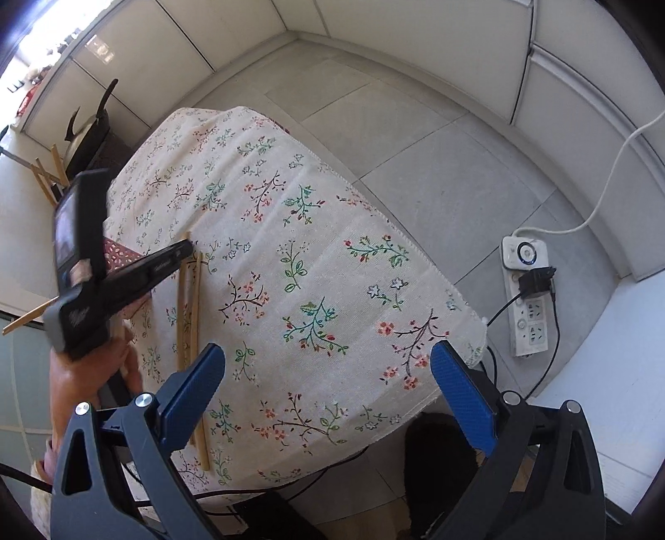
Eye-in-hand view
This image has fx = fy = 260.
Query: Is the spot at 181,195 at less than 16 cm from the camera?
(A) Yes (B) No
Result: (B) No
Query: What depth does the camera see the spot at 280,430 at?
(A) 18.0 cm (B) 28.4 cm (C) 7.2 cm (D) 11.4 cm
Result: (A) 18.0 cm
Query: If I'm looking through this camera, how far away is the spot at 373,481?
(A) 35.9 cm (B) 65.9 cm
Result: (A) 35.9 cm
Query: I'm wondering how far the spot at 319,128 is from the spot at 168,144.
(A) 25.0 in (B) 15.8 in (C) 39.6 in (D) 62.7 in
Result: (B) 15.8 in
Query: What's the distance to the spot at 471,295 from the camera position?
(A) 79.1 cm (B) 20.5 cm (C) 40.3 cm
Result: (C) 40.3 cm
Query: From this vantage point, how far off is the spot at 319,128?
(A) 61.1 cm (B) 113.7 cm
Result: (A) 61.1 cm
